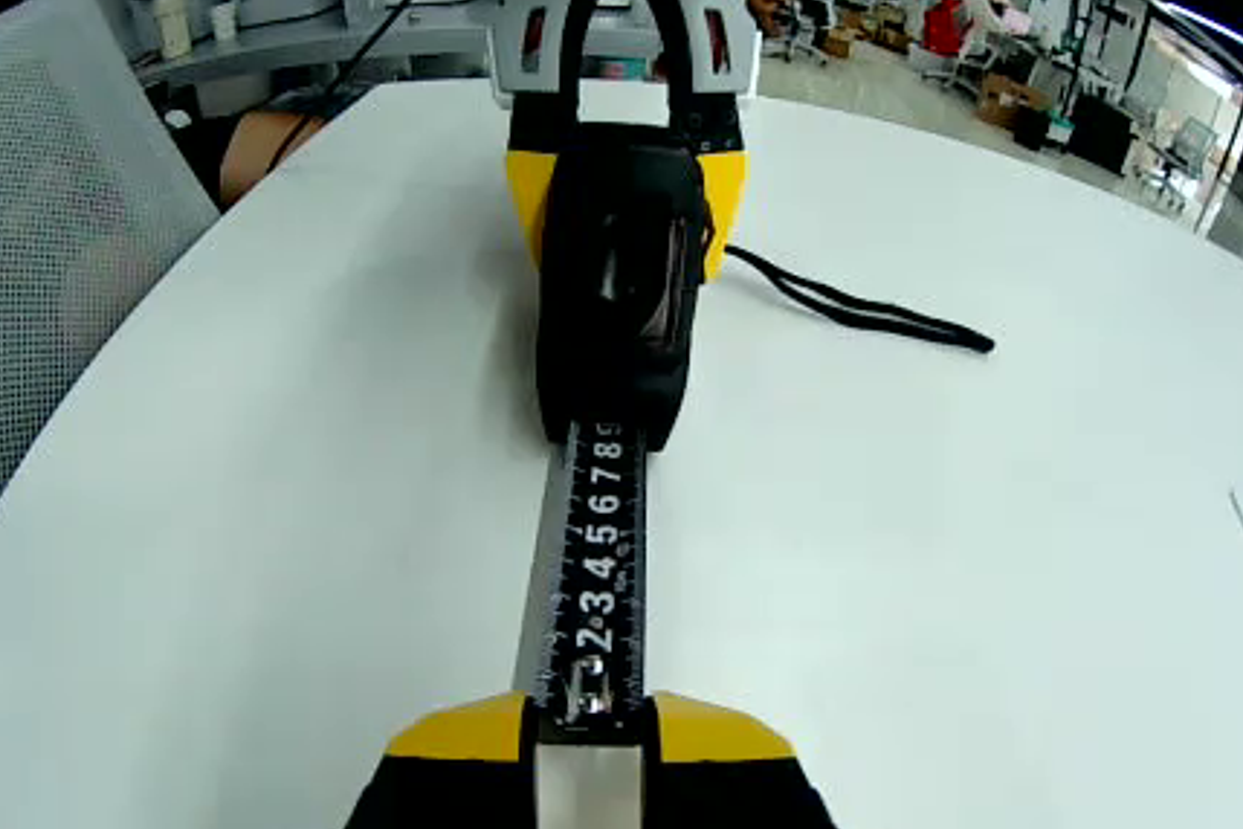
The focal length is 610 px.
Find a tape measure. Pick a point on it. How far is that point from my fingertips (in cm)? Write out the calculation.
Where the fingertips would meet: at (617, 689), depth ≈ 12.5 cm
Tape measure: at (592, 671), depth ≈ 12.6 cm
Forward = object depth - fingertip depth = 12.6 - 12.5 = 0.1 cm
Right of the fingertips ≈ -0.6 cm
Down from the fingertips ≈ -0.4 cm
Total distance = sqrt(forward^2 + right^2 + down^2) = sqrt(0.1^2 + (-0.6)^2 + (-0.4)^2) = 0.7 cm
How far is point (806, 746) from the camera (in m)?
0.131
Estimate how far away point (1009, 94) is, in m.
3.309
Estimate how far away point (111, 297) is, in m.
0.249
